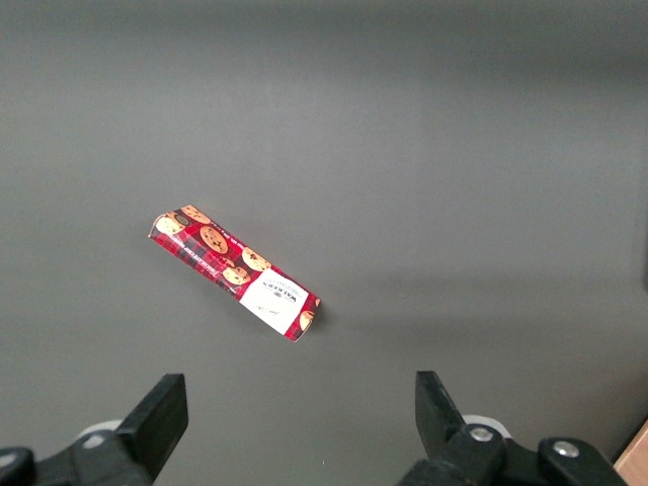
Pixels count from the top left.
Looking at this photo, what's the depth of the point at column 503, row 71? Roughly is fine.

51cm

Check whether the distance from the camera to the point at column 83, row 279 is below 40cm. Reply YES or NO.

NO

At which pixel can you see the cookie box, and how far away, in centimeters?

column 236, row 274, 49cm

